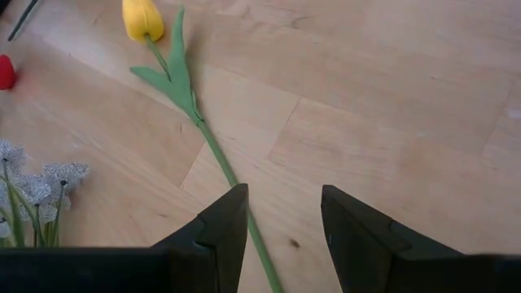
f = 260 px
(1) lateral delta fingertips to the red tulip near x=8, y=76
Answer in centimeters. No need to be exact. Write numbers in words.
Solution: left: thirty-five centimetres
(2) Do you need to move left to be aligned with the yellow tulip near x=142, y=15? (yes/no)
Solution: yes
(3) to get to the green stem near x=273, y=280, which way does the gripper go and how far on each axis
Answer in centimeters. No need to be exact. Write numbers in words.
Solution: left: zero centimetres / down: six centimetres / forward: one centimetre
